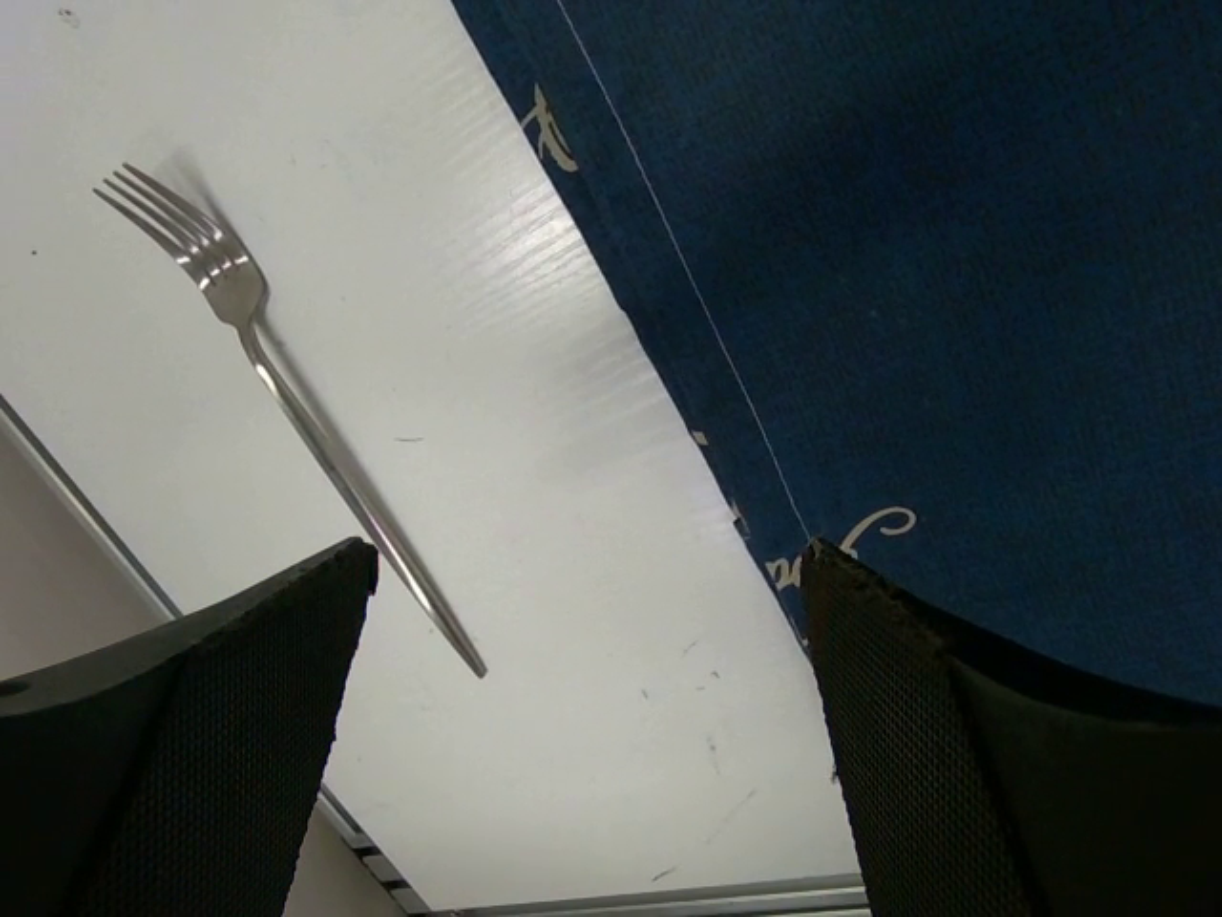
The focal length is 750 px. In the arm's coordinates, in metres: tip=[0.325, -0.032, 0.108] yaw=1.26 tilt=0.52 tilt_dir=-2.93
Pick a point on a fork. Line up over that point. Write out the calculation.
Fork: pixel (289, 392)
Spot straight below the gripper: (678, 395)
Offset right in the image ≈ -0.146 m
Offset up in the image ≈ -0.014 m
Image right, in the arm's axes = (cos(yaw), sin(yaw)) = (cos(1.26), sin(1.26)) = (0.306, 0.952)
Image up, in the arm's axes = (-sin(yaw), cos(yaw)) = (-0.952, 0.306)
Move = offset right * image right + offset up * image up = -0.146 * (0.306, 0.952) + (-0.014) * (-0.952, 0.306) = (-0.031, -0.143) m
Goal = tip + move = (0.325, -0.032) + (-0.031, -0.143) = (0.294, -0.175) m
Distance to move = sqrt((-0.031)^2 + (-0.143)^2) = 0.146 m
Lined up already (within 0.02 m)? 0.146 >= 0.02, so no
